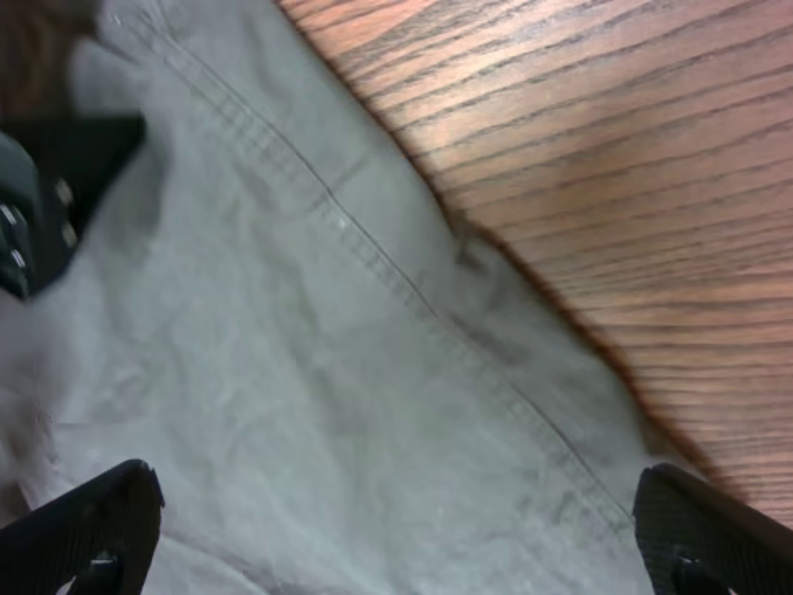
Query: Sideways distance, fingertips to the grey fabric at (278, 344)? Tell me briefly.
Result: For the grey fabric at (278, 344): 0.06 m to the left.
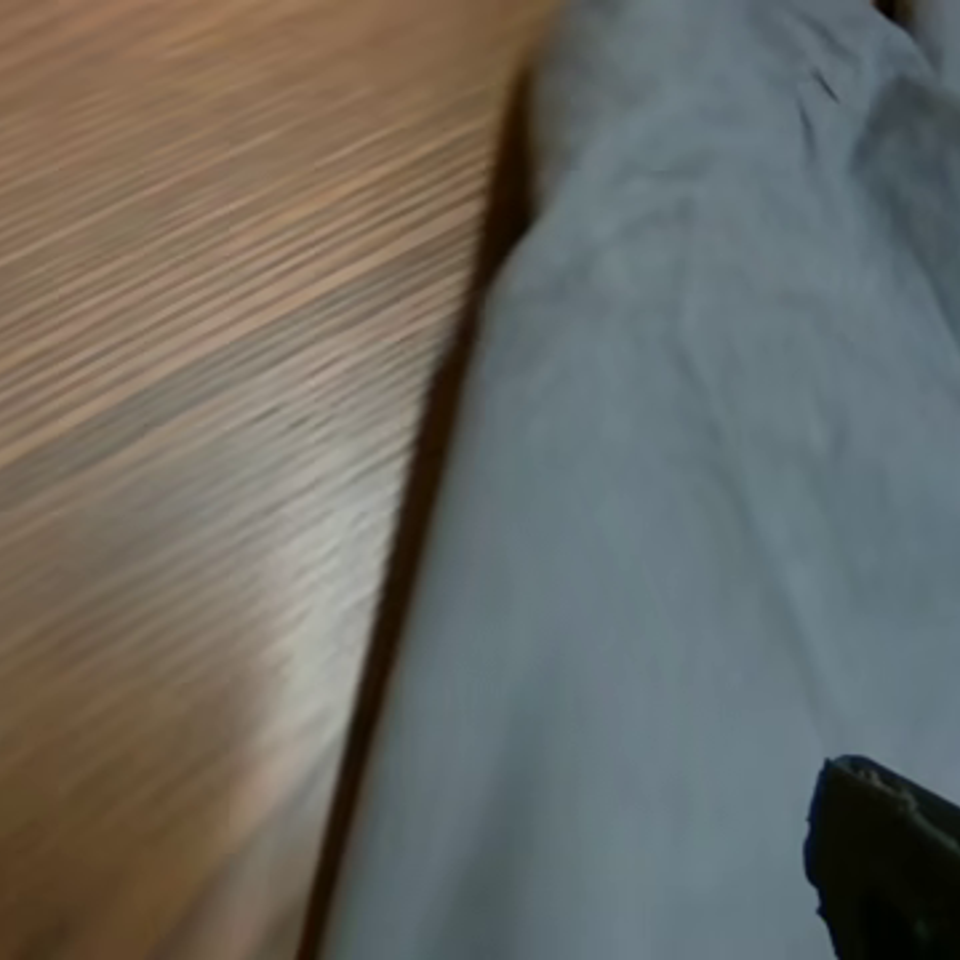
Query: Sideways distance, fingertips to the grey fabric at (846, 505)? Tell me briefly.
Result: For the grey fabric at (846, 505): 0.13 m to the right.
